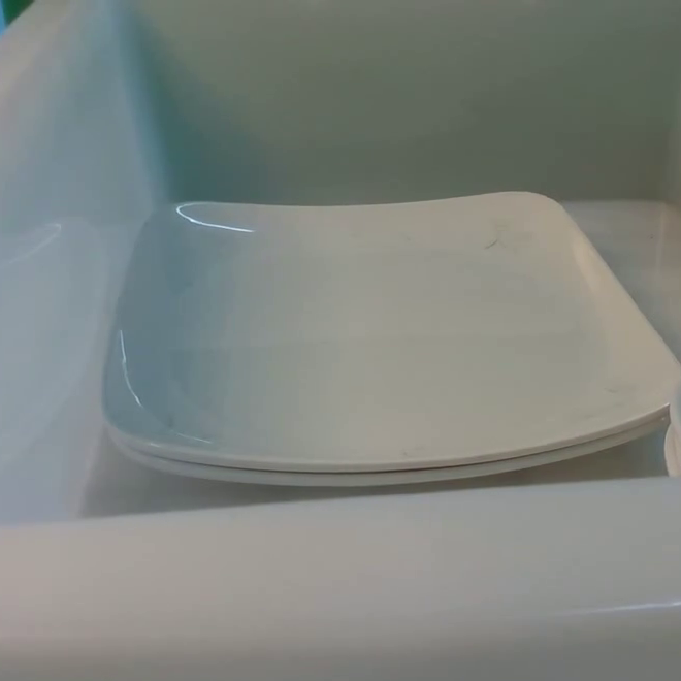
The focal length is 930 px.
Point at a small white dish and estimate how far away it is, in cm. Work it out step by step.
Position in the image: (394, 336)
Edges: (112, 344), (650, 326)
Apparent size = √((650 − 112)² + (344 − 326)²) = 538 px
Physical size ≈ 25.1 cm
Depth = focal length × physical size ÷ apparent size = 930 × 25.1 ÷ 538 = 43.4 cm
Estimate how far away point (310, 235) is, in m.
0.550
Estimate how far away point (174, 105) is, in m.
0.543
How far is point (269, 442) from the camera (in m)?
0.380
